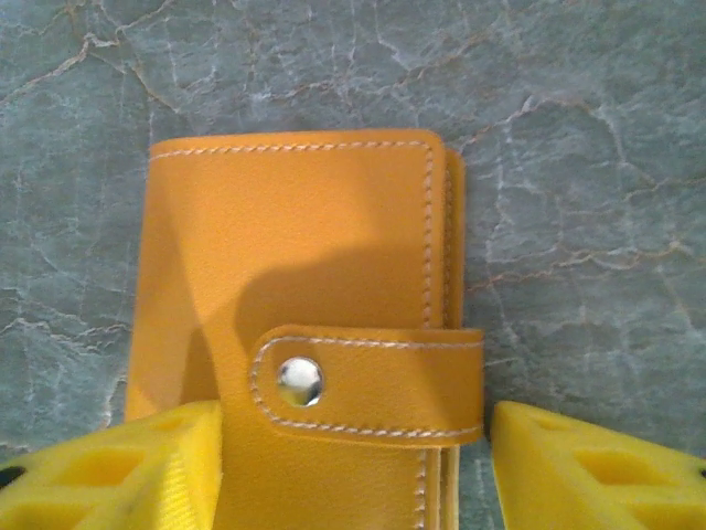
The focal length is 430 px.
- I need the actual distance from the spot at (x=333, y=112) to the spot at (x=83, y=91), not the on-screen one. I need it in inches.
- 3.4 inches
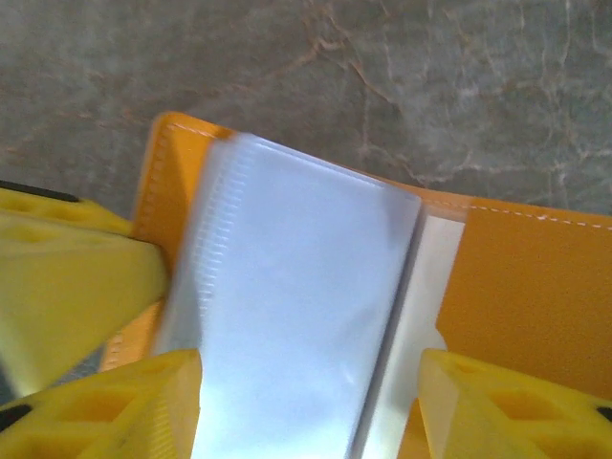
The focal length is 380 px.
- I need the actual distance from the spot at (x=590, y=157) to the card holder @ (x=526, y=287), not the on-screen one. I need it in inches.
- 1.8 inches
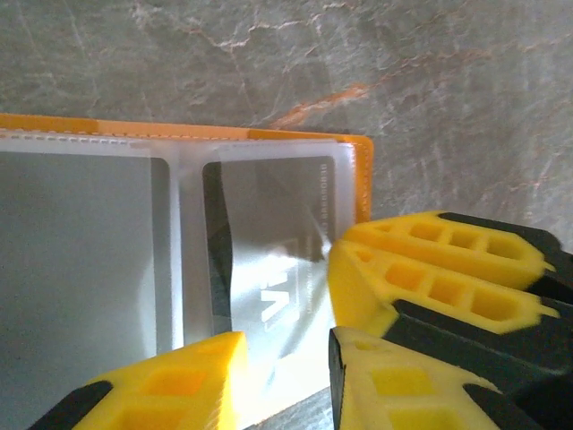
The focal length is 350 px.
- I need the actual distance from the dark card @ (x=269, y=224) to the spot at (x=164, y=230), not the on-screen one. I need it in inches.
- 1.4 inches
